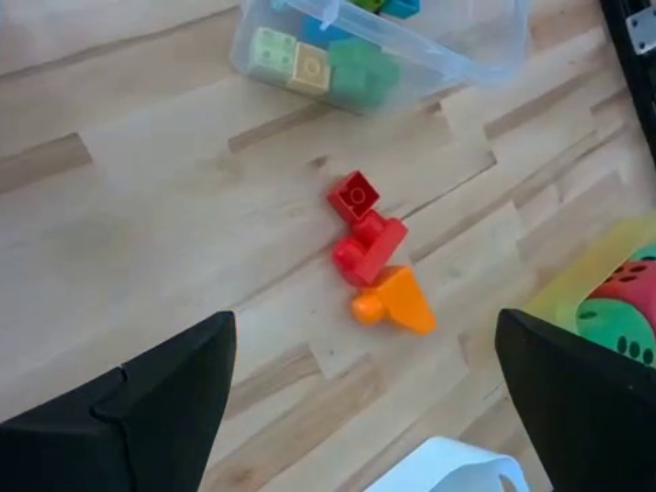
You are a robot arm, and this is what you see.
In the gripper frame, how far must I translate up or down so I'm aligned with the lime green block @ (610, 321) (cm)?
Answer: down 16.6 cm
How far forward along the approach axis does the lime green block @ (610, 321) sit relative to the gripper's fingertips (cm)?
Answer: 30.1 cm
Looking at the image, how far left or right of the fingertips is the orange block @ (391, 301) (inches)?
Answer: right 1.6 in
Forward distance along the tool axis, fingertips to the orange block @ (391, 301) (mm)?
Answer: 247 mm
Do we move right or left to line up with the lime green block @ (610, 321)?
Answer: right
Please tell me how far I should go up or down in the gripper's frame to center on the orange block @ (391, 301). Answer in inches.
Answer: down 4.6 in
